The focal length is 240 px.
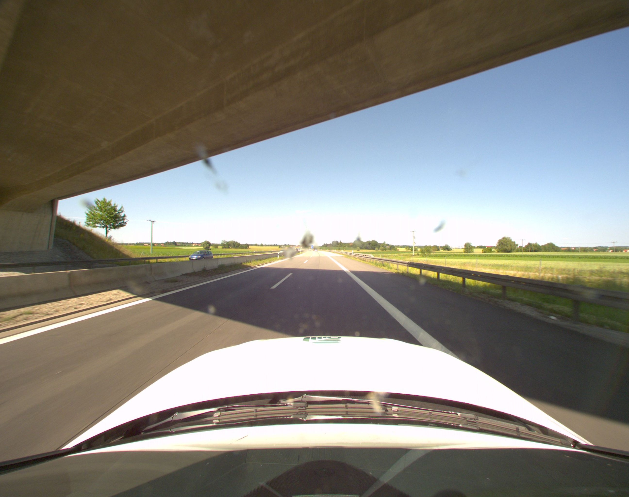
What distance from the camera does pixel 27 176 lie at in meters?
15.9

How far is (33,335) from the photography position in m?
4.48

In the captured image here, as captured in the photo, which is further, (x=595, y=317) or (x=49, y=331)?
(x=595, y=317)

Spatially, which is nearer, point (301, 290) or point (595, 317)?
point (595, 317)

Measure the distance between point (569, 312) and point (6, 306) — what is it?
13848 mm

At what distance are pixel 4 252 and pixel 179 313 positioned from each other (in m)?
28.9

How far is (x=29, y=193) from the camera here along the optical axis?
1771 centimetres

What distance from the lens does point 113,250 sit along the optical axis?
3124 cm

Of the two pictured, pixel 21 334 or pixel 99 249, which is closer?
pixel 21 334

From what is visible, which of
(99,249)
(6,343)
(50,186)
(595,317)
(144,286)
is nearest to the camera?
(6,343)

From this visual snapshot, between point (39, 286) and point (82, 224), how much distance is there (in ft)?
117

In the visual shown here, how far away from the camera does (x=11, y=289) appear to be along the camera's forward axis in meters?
6.05

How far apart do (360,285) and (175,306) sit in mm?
6525

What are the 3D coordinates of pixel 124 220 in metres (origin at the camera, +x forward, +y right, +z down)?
(35.45, -29.32, -3.96)

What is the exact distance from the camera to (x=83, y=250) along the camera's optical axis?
27242 mm

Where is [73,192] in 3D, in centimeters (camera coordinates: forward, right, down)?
(1707, -1779, -391)

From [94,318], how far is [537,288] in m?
10.6

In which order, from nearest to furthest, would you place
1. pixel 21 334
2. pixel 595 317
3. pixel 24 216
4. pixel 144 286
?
1. pixel 21 334
2. pixel 595 317
3. pixel 144 286
4. pixel 24 216

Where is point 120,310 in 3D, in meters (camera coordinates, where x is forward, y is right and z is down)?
(6.25, -5.26, 1.67)

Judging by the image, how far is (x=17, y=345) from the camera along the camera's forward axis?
3976 millimetres

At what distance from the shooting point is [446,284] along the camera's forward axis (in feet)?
32.6

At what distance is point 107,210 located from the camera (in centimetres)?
3371

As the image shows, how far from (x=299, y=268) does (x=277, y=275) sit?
5.61 metres
